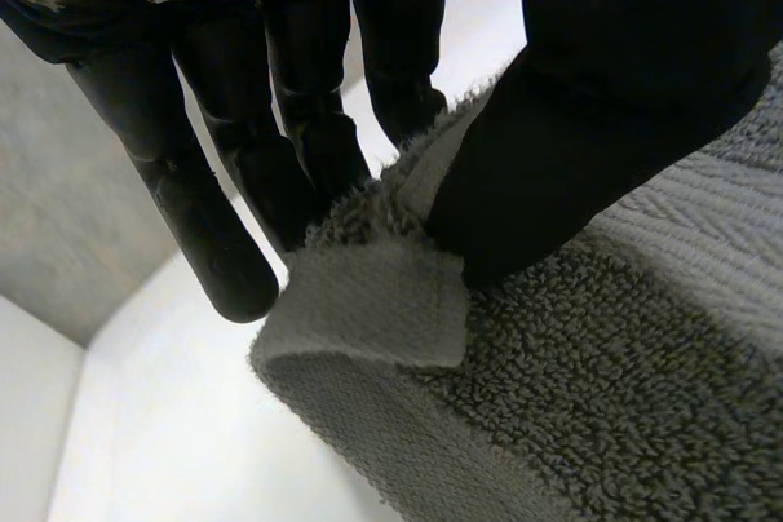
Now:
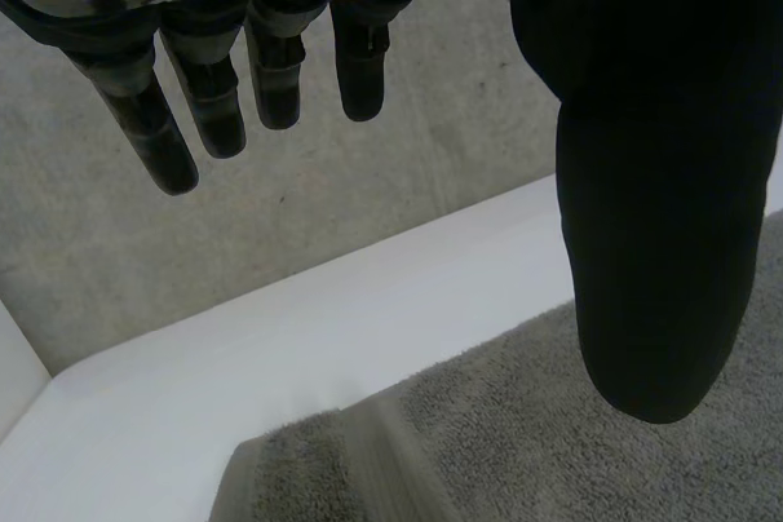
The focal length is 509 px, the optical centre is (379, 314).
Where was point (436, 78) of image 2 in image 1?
out of view
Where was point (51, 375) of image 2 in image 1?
[83, 348]
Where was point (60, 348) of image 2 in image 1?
[78, 315]
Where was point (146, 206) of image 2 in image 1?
[93, 111]
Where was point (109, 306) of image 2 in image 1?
[108, 250]
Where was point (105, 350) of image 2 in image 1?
[127, 300]
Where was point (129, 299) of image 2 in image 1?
[127, 233]
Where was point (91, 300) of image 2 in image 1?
[85, 250]
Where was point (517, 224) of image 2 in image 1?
out of view
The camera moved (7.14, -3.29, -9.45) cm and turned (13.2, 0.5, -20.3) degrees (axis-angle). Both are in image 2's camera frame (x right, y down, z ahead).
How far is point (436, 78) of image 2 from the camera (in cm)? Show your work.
In image 1: out of view, so can't triangulate
Estimated depth: about 66.3 cm
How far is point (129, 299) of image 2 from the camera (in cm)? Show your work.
In image 1: (127, 233)
Lens distortion: small
Corrected for the turn = (127, 233) rotated by (-13.2, -0.5, 20.3) degrees = (151, 267)
Disparity in y = 267 - 299 = -32 px
Pixels from centre = 267 - 314 = -47 px
Depth = (focal length * move down - pixels from centre * move ahead) / disparity = (509 * (-3.29) - (-47) * (-9.45)) / (-32) = (-1674.61 - 444.15) / (-32) = -2118.76 / (-32) = 66.2 cm
